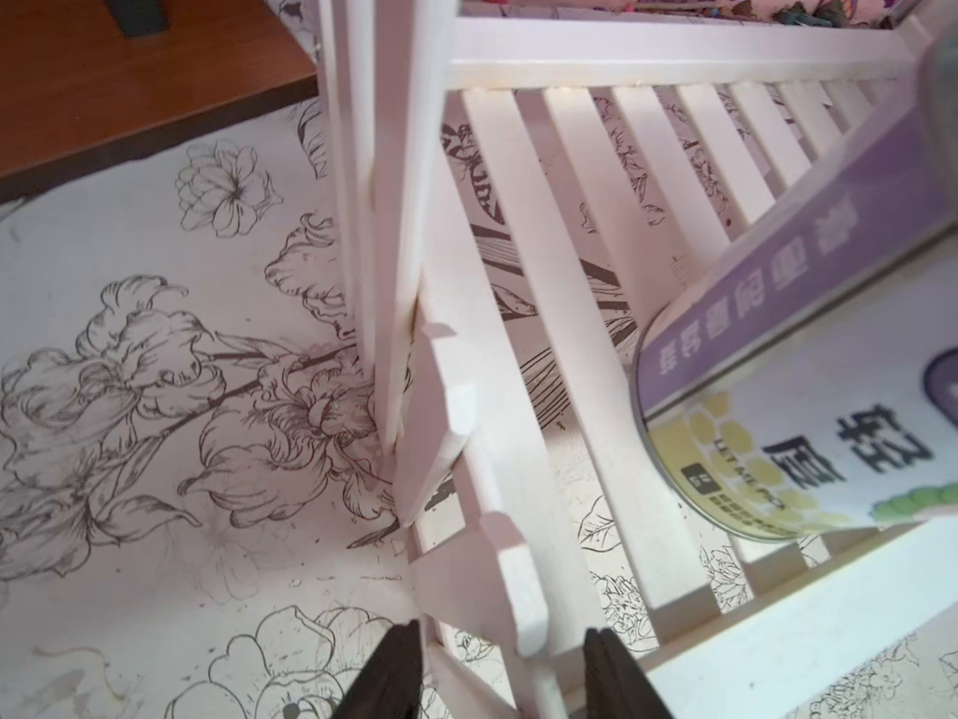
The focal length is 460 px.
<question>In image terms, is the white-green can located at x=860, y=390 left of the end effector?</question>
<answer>no</answer>
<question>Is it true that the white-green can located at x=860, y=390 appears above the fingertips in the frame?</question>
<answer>yes</answer>
